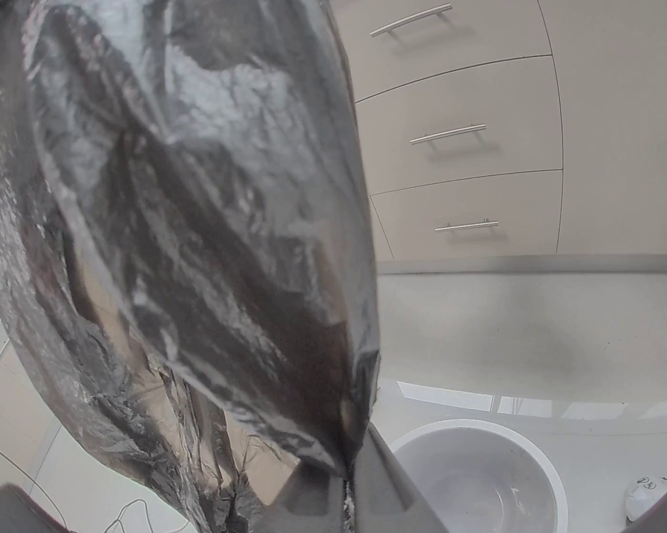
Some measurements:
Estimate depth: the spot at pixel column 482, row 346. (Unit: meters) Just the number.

0.517

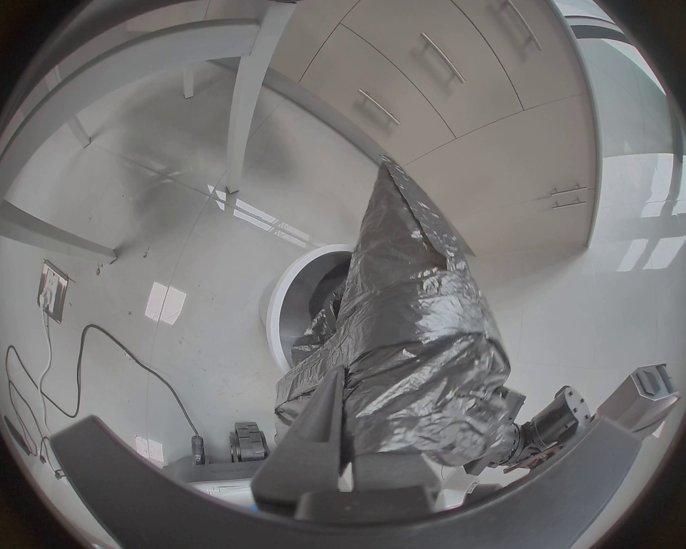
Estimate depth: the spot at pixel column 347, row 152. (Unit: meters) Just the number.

0.609

